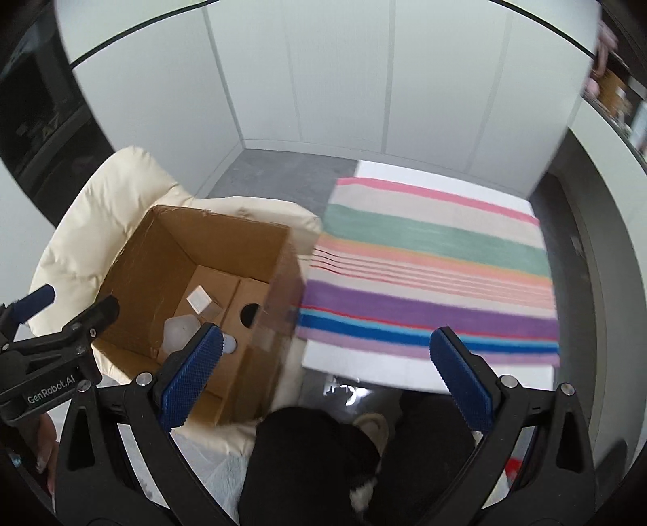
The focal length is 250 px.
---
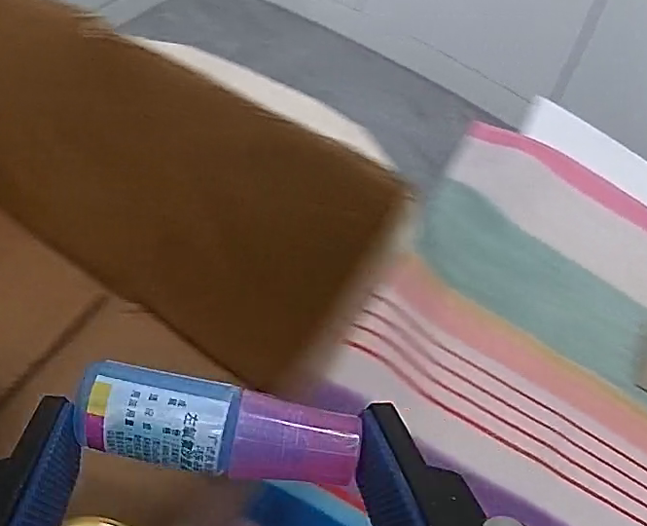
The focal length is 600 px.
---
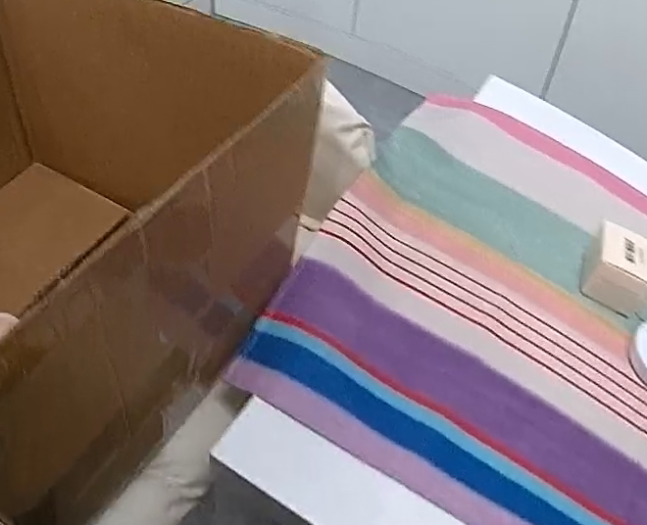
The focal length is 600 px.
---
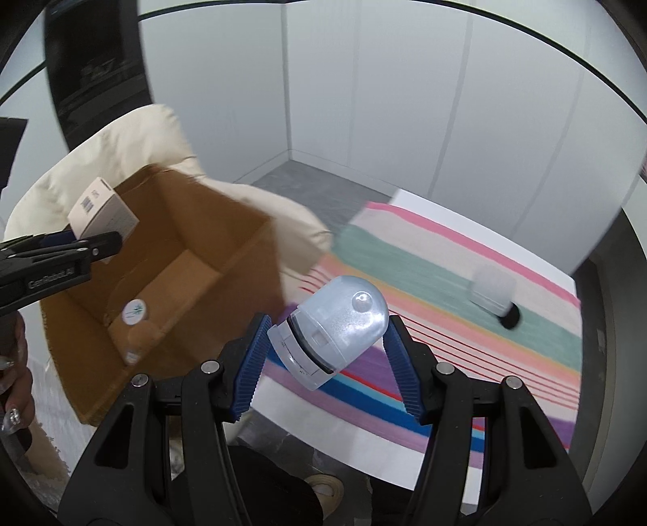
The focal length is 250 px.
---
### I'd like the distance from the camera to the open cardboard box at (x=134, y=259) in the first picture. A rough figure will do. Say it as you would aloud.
Thirty-seven centimetres

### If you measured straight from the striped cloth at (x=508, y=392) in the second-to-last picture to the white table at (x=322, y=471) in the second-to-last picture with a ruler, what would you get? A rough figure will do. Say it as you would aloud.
Fifteen centimetres

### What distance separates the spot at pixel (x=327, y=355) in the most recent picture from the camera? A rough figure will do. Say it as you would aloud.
Ten centimetres

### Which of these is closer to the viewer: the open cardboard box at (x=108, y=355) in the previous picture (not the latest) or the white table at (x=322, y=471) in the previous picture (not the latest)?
The open cardboard box

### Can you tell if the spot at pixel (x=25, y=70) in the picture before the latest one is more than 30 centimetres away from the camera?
Yes

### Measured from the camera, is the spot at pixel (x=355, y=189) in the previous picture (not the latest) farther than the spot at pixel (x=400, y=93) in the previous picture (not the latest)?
No

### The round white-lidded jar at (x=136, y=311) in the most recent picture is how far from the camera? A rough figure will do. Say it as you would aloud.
Thirty-seven centimetres

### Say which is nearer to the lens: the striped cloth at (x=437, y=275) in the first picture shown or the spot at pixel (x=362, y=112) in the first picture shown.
The striped cloth at (x=437, y=275) in the first picture shown

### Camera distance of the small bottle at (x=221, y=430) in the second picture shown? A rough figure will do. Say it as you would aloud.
Eleven centimetres

